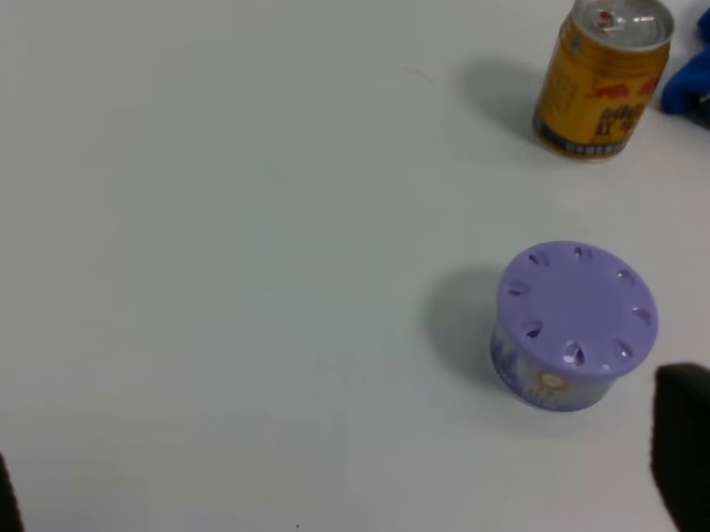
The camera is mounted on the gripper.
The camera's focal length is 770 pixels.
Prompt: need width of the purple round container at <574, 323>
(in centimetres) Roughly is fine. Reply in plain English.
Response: The width across the purple round container at <574, 323> works out to 9 cm.

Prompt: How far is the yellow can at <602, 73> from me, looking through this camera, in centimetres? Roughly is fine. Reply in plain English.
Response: The estimated depth of the yellow can at <602, 73> from the camera is 47 cm.

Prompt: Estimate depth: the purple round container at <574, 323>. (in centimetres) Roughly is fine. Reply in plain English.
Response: Measured from the camera, the purple round container at <574, 323> is 37 cm away.

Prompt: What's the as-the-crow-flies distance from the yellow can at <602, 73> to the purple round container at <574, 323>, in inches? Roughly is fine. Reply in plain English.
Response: Measured point to point, the yellow can at <602, 73> and the purple round container at <574, 323> are 7 in apart.

